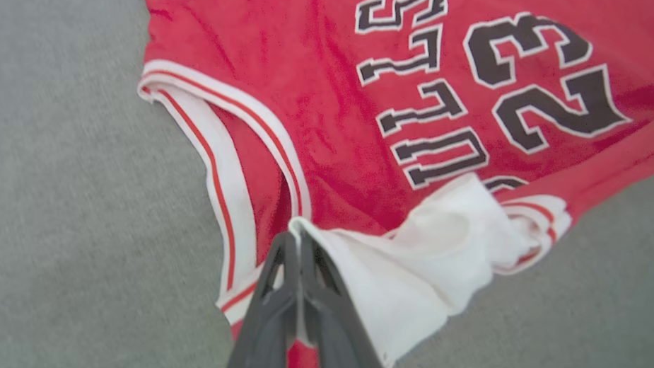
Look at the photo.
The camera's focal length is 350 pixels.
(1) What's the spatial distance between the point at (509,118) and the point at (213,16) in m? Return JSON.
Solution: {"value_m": 0.204}
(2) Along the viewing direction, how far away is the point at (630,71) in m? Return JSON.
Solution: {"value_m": 0.241}
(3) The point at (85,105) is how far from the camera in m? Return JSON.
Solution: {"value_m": 0.219}
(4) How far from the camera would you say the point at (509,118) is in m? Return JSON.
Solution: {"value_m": 0.231}
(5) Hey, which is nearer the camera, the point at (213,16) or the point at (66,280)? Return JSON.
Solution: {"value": "point at (66,280)"}
